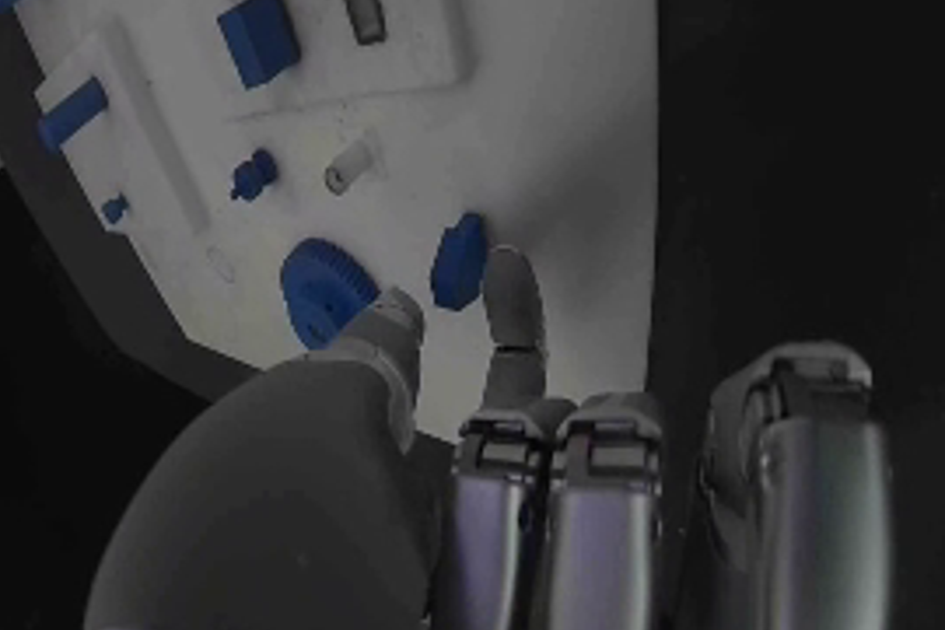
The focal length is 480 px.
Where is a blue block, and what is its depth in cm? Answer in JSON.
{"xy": [260, 36], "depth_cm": 12.9}
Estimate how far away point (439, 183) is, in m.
0.156
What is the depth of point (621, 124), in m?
0.110
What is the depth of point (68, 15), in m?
0.209
